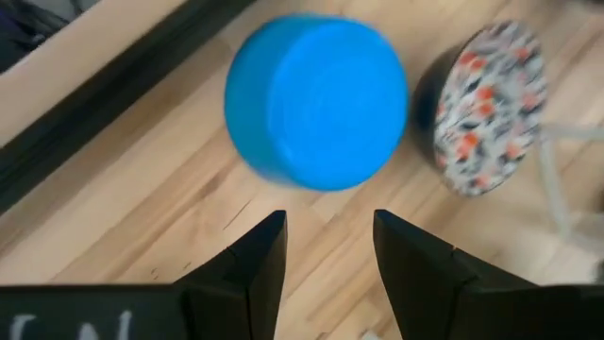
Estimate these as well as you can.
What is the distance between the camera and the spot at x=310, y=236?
23.8 centimeters
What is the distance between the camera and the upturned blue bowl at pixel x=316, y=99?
16.0 centimeters
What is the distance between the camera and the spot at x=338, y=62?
16.0 centimeters
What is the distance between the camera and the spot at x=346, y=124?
17.3 centimeters
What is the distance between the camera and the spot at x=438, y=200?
30.0 centimeters
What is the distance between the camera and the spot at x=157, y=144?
17.0 centimeters
